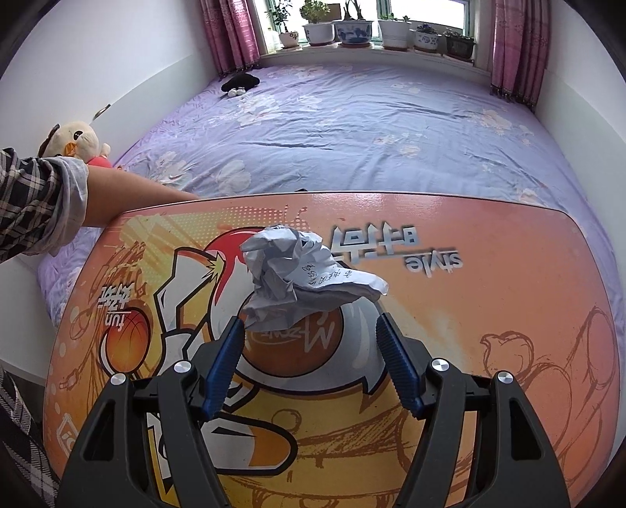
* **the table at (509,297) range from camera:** 11.6 cm
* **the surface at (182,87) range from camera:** 108.7 cm
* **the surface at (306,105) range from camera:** 86.4 cm
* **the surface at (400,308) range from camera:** 12.8 cm
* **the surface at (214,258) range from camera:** 16.9 cm
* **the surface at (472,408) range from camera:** 6.0 cm
